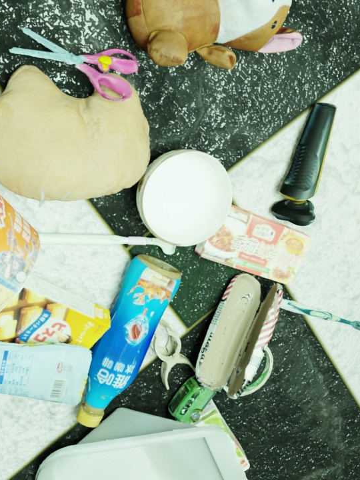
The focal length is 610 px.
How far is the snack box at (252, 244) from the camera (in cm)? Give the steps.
Edge pixels: (196, 244), (292, 281)
Physical span ≈ 13.7 cm
Span in pixels = √((292 - 196)² + (281 - 244)²) = 103 px
Distance = focal length × physical span / span in pixels = 610 × 13.7 / 103 = 81.1 cm
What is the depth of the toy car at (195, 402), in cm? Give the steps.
Edge pixels: (199, 383), (175, 419)
Physical span ≈ 5.9 cm
Span in pixels = √((199 - 175)² + (419 - 383)²) = 43 px
Distance = focal length × physical span / span in pixels = 610 × 5.9 / 43 = 83.7 cm
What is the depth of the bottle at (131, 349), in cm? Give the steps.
Edge pixels: (161, 260), (82, 425)
Physical span ≈ 22.4 cm
Span in pixels = √((161 - 82)² + (425 - 260)²) = 183 px
Distance = focal length × physical span / span in pixels = 610 × 22.4 / 183 = 74.7 cm
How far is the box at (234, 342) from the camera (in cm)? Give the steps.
Edge pixels: (256, 279), (212, 390)
Physical span ≈ 15.9 cm
Span in pixels = √((256 - 212)² + (390 - 279)²) = 119 px
Distance = focal length × physical span / span in pixels = 610 × 15.9 / 119 = 81.5 cm
